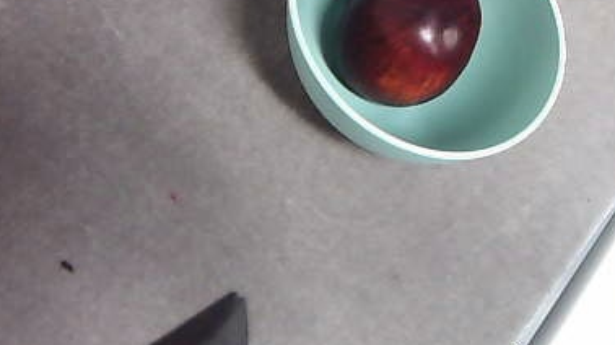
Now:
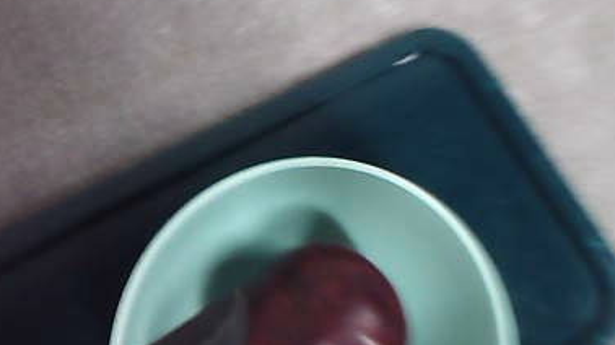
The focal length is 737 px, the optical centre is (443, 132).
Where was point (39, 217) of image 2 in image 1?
out of view
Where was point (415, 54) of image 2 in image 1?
out of view
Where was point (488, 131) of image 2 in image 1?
out of view
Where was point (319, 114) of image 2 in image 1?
out of view
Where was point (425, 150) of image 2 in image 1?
out of view
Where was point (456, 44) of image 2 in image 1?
out of view
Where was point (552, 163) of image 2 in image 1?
out of view
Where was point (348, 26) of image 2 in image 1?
out of view
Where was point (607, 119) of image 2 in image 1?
out of view
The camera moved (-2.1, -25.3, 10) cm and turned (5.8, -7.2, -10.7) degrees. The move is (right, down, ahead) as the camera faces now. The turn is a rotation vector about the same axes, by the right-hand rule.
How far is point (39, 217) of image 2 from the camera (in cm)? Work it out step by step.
In image 1: out of view, so can't triangulate
Depth ≈ 25.6 cm
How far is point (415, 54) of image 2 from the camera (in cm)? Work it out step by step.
In image 1: out of view, so can't triangulate
Depth ≈ 33.6 cm
